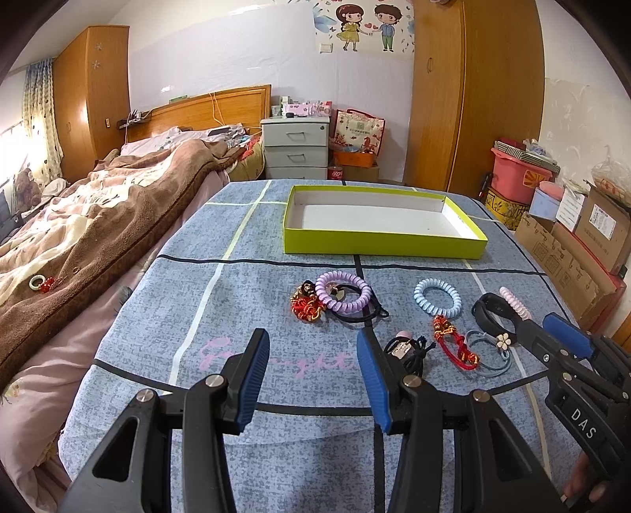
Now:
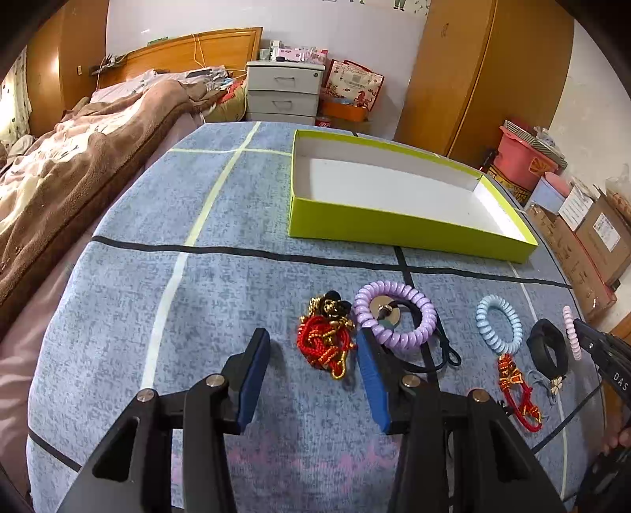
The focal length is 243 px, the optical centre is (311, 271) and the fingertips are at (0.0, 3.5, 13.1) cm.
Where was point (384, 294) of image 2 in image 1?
[338, 278]
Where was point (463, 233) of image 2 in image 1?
[415, 239]
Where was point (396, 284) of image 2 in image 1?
[346, 273]
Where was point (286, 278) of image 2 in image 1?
[280, 273]
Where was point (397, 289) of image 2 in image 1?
[346, 277]
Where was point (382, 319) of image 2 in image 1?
[332, 294]
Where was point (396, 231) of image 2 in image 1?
[357, 244]
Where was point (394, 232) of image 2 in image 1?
[356, 244]
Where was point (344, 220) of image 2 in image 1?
[319, 240]
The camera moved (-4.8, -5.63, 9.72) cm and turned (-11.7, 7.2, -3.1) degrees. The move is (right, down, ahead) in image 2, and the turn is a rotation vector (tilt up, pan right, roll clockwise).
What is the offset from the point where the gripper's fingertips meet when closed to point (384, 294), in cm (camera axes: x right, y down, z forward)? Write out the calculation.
Same point in image 1: (338, 278)
Lens distortion: small
Without the rotation = (338, 278) rotated by (11.7, -7.2, 3.1) degrees = (308, 229)
Disparity in x = 308 − 384 = -76 px
Pixels from centre = 308 − 311 = -3 px
Depth = (focal length × move right − pixels from centre × move ahead) ÷ disparity = (243 × (-4.8) − (-3) × 9.72) ÷ (-76) = (-1166.4 − (-29.16)) ÷ (-76) = -1137.24 ÷ (-76) = 15.0 cm
Right of the camera = (x − centre x) × depth ÷ focal length = (384 − 311) × 15.0 ÷ 243 = 4.5 cm
Down from the camera = (y − centre y) × depth ÷ focal length = (294 − 271) × 15.0 ÷ 243 = 1.4 cm
Offset = (right, down, depth) − fingertips = (4.5, 1.4, 15.0) − (0.0, 3.5, 13.1) = (4.5, -2.1, 1.9) cm
If I closed now, would that point be between the fingertips? no
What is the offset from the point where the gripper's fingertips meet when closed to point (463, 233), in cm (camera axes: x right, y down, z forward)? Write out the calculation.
Same point in image 1: (415, 239)
Lens distortion: too large to triangulate
Depth ≈ 17.0 cm
Right of the camera ≈ 12.5 cm
Down from the camera ≈ -3.2 cm
Offset = (right, down, depth) − fingertips = (12.5, -3.2, 17.0) − (0.0, 3.5, 13.1) = (12.5, -6.7, 3.9) cm
If I closed now, would that point be between the fingertips? no
